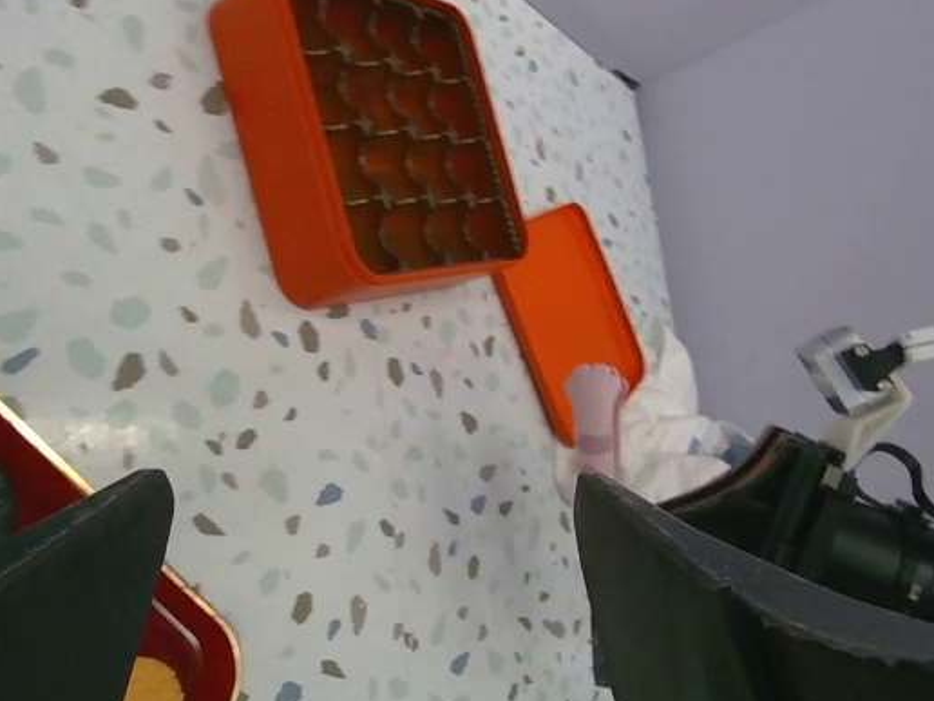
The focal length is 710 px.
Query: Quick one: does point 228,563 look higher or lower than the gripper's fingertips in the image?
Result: Point 228,563 is lower in the image.
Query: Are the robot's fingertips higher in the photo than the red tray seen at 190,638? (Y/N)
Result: Y.
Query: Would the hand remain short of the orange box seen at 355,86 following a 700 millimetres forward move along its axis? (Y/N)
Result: N
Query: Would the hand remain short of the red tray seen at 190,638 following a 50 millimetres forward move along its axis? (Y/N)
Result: N
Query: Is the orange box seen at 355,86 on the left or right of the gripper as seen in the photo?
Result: The answer is left.
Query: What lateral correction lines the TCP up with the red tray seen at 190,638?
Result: My estimate is 86 millimetres left.
